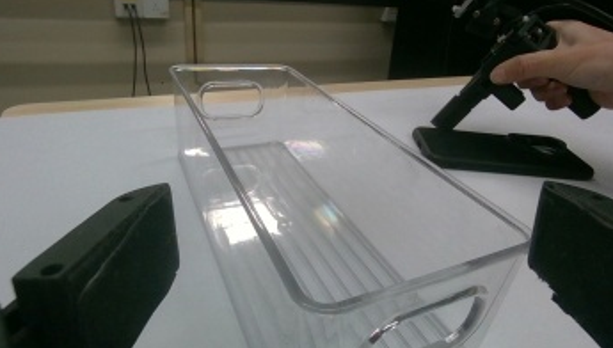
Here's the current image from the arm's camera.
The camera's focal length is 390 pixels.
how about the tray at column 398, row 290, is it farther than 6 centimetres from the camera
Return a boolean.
True
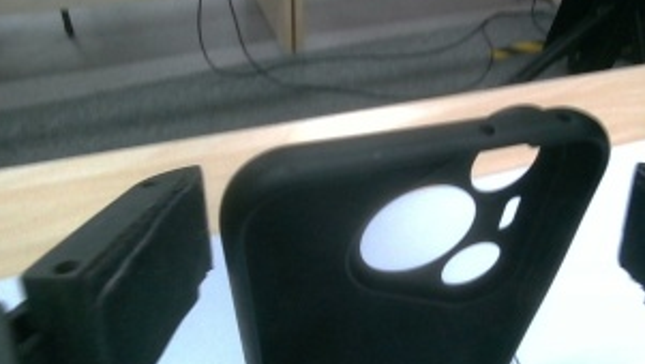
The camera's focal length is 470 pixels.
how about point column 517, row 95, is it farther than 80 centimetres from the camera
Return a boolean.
False
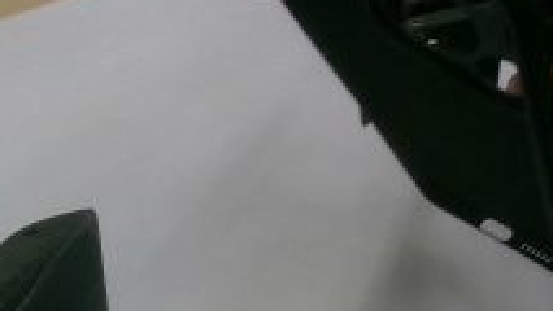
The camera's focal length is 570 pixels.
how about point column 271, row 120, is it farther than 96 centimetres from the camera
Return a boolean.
False
